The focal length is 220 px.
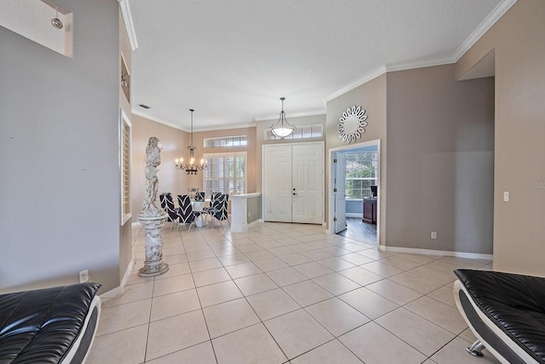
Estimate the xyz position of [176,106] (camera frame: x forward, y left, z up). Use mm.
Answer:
(5633, 2467, 1940)

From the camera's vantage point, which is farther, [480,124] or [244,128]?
[244,128]

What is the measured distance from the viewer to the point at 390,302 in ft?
7.26

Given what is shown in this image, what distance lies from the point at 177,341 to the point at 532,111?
377cm

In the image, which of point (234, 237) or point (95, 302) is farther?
point (234, 237)

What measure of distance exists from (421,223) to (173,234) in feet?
16.6

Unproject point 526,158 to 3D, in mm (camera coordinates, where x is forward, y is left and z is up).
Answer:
(2101, -2487, 224)

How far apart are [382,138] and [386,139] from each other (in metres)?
0.08

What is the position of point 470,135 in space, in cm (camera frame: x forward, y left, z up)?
(340, -312, 72)

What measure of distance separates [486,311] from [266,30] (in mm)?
3423

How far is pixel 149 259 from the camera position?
9.63 ft

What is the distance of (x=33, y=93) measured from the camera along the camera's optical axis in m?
1.83

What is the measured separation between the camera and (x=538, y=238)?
1976mm

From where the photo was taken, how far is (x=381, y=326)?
6.07ft

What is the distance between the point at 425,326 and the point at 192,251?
3388mm

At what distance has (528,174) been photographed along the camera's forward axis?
6.84ft

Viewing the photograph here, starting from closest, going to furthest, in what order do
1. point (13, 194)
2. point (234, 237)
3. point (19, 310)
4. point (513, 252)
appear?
point (19, 310) → point (13, 194) → point (513, 252) → point (234, 237)

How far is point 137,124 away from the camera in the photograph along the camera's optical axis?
20.0 feet

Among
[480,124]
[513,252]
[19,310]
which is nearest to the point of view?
[19,310]

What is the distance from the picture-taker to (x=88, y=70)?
84.0 inches

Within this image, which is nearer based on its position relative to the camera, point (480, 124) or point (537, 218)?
point (537, 218)

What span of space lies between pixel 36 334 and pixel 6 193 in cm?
122

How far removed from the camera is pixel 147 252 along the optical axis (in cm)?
295
